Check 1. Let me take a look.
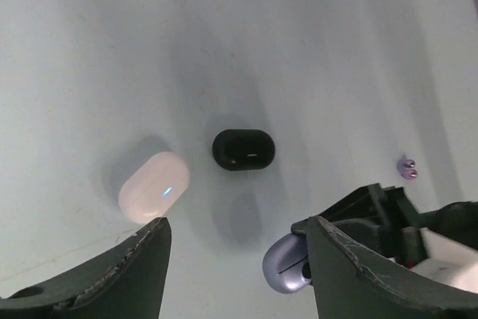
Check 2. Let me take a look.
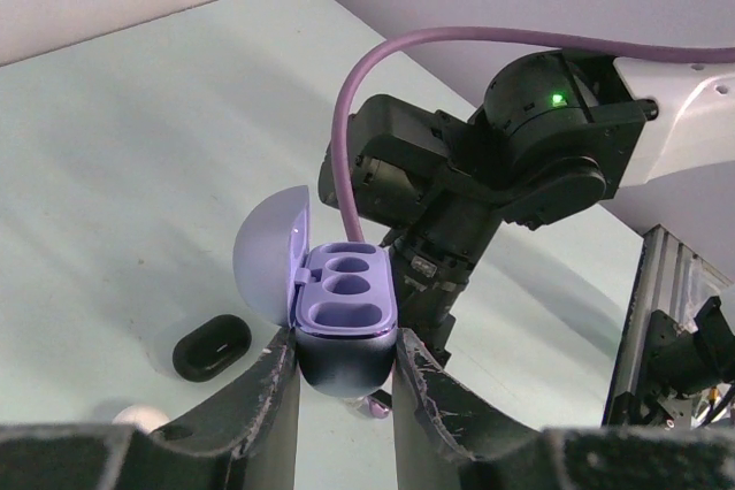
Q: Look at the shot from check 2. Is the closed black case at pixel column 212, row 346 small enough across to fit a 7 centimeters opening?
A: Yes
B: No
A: A
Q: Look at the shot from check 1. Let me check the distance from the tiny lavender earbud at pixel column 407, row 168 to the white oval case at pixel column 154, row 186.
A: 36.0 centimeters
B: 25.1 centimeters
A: A
